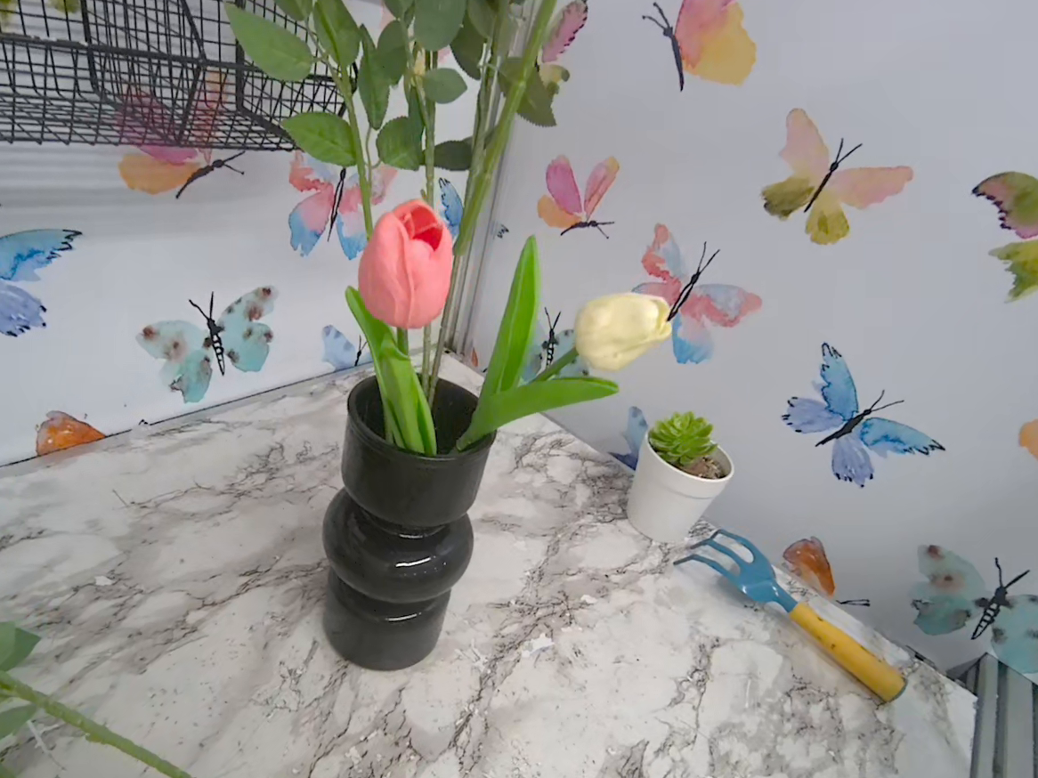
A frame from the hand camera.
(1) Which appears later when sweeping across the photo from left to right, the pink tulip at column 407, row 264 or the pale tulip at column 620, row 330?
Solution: the pale tulip
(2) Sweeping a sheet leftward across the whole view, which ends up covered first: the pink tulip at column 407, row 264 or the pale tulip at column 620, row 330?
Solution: the pale tulip
